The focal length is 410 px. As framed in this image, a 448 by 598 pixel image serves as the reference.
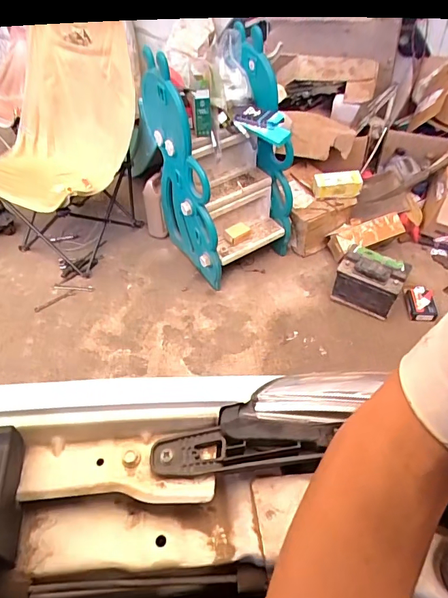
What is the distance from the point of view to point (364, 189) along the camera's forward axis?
1.859 m

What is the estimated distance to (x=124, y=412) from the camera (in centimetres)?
32.0

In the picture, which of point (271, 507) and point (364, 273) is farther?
point (364, 273)

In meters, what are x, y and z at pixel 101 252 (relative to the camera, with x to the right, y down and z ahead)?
(-0.608, -0.232, 2.021)

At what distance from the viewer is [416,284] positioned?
172.0 cm

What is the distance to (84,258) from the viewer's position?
6.452 ft

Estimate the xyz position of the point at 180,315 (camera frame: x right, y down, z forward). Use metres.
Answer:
(-0.192, 0.073, 1.774)

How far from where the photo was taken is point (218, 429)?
319mm

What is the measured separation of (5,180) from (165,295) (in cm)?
86.6

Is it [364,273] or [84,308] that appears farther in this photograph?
[84,308]

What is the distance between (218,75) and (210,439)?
1.471 metres

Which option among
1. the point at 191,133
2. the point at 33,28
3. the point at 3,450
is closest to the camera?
the point at 3,450

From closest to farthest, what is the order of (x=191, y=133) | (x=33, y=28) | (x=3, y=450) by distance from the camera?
(x=3, y=450), (x=191, y=133), (x=33, y=28)

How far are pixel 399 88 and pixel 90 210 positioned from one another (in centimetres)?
160.7

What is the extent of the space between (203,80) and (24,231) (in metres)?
1.321

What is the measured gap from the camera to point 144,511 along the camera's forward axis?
31.3cm

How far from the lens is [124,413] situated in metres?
0.320

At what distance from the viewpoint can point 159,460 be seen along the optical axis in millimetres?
311

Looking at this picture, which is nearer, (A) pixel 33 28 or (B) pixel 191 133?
(B) pixel 191 133

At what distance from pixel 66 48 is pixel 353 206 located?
137.3 cm

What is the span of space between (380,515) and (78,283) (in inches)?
72.82

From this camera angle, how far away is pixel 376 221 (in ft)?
5.849

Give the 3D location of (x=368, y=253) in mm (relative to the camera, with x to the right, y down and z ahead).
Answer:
(575, -180, 1612)
